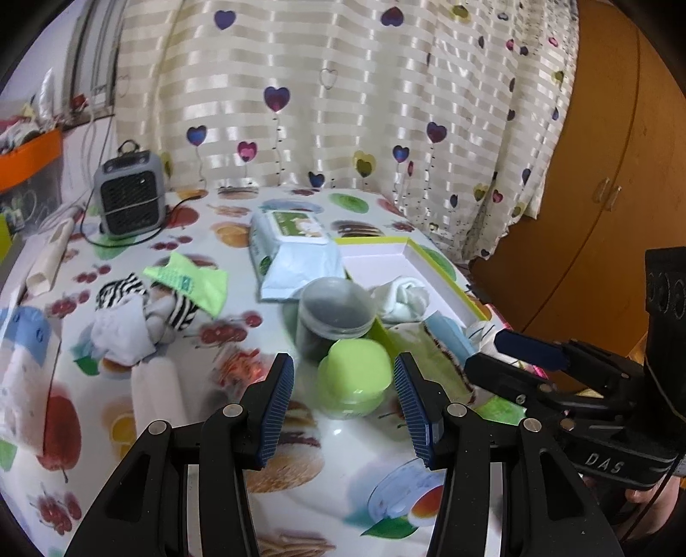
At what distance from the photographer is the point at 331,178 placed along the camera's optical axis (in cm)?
64.0

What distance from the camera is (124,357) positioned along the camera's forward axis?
0.175 m

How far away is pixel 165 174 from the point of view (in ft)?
1.524

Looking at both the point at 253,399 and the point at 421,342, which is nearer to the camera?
the point at 253,399

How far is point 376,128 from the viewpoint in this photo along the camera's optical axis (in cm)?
57.4

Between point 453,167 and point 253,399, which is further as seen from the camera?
point 453,167

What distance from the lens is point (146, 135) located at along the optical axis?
0.367 meters

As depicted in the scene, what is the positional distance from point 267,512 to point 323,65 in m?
0.701

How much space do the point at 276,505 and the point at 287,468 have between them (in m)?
0.033

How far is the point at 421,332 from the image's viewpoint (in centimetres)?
26.4

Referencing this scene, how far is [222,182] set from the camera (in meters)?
0.522

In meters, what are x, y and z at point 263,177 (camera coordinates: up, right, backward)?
(0.274, -0.189, -0.577)

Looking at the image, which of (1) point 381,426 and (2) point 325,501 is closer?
(2) point 325,501

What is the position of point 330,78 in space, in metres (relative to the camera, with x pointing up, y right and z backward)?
(0.463, -0.026, -0.437)

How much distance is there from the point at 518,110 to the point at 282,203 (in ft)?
2.780

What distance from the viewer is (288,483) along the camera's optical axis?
0.159 meters

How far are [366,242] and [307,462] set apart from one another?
1.024ft

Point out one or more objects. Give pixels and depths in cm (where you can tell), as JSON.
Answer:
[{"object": "clear jar", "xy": [335, 313]}, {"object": "green cloth", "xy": [193, 279], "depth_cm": 24.9}, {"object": "small grey heater", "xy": [129, 197], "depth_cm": 27.8}, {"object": "lime-green lidded jar", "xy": [356, 377], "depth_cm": 18.1}]
